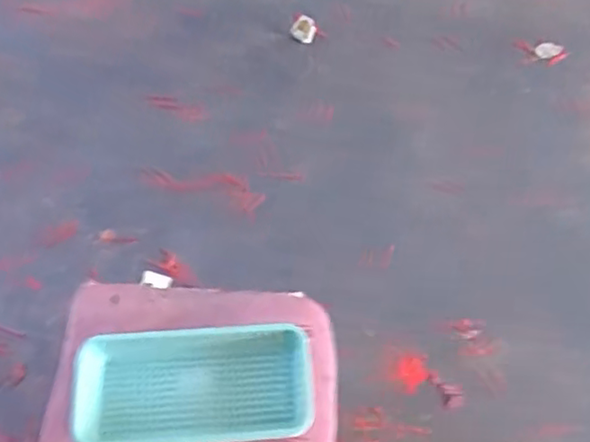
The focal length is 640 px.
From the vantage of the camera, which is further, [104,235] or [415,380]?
[104,235]

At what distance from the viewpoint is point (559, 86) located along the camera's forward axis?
4.204 ft

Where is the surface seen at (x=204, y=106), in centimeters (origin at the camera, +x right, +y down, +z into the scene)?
(-18.3, -23.2, 129.5)

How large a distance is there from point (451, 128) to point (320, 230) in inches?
13.94

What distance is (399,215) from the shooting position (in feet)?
3.838

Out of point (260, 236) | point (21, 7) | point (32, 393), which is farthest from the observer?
point (21, 7)

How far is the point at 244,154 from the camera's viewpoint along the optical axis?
127.7 centimetres

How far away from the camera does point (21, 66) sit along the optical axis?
4.722ft

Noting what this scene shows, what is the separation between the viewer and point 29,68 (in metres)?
1.428

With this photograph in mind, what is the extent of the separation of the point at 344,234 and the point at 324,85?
0.392m

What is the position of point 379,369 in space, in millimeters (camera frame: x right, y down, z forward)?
(143, 251, 1068)

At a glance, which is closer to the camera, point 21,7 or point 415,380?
point 415,380

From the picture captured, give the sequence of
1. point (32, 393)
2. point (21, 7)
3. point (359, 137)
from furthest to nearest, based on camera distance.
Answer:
point (21, 7), point (359, 137), point (32, 393)

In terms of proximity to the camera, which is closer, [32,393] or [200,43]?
[32,393]

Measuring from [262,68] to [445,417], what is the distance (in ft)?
2.669

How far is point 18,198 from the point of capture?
1.260 metres

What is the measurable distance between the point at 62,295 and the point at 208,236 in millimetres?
274

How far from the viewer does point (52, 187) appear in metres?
1.274

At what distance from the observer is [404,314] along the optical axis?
1116 mm

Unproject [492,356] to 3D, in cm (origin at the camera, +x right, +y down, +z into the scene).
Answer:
(33.6, 23.0, 107.3)

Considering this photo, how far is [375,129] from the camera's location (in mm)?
1293

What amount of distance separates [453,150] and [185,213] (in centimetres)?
53.2

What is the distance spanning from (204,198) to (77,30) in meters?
0.562
